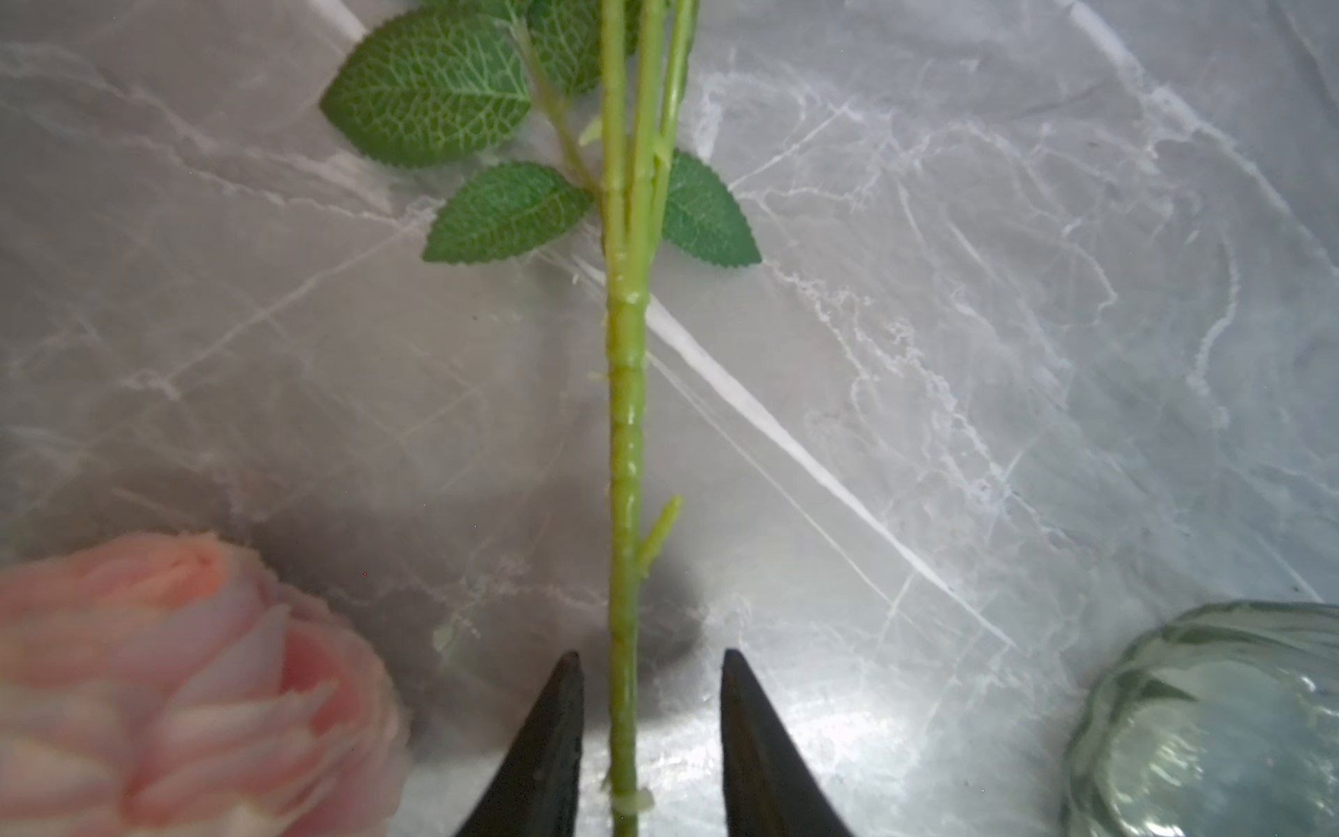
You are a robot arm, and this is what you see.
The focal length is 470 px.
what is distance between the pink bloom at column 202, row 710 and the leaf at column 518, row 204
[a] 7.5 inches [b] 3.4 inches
b
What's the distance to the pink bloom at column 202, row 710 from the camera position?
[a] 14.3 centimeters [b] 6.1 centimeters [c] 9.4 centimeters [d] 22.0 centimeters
b
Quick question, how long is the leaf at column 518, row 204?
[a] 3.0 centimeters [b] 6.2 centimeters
a
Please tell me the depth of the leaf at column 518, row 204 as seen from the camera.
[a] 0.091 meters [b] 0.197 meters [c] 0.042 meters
a
